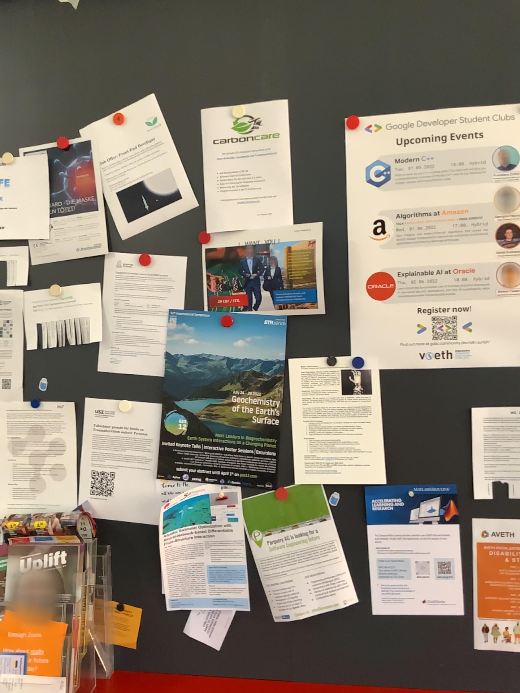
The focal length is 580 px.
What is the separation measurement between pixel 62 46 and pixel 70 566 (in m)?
1.27

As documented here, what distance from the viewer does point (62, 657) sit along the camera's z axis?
1.27 m

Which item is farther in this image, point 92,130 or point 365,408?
point 92,130

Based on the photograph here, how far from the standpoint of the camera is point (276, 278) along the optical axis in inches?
52.6

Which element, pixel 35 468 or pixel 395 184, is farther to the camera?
pixel 35 468

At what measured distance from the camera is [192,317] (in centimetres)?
140

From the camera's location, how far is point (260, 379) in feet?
4.50

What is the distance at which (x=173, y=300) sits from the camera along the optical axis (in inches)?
55.4

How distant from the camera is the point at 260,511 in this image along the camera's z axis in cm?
137

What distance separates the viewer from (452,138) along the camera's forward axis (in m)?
1.30

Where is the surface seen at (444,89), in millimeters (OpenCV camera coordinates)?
(420, -565, 1307)

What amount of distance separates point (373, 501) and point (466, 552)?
0.23 meters

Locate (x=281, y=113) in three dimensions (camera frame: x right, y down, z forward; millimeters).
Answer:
(54, -530, 1357)

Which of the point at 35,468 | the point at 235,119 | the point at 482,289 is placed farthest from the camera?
the point at 35,468

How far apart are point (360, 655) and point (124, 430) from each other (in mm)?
766

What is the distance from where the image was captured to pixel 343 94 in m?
1.34

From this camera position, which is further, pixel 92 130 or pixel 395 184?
pixel 92 130

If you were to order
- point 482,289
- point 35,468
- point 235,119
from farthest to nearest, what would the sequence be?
point 35,468, point 235,119, point 482,289

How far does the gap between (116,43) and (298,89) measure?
47 cm

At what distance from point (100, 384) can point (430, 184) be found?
92 cm

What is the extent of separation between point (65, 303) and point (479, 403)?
1.02 m

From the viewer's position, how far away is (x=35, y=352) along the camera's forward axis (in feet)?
4.80

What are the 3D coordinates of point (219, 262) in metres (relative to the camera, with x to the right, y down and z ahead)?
(-0.09, -0.18, 1.38)
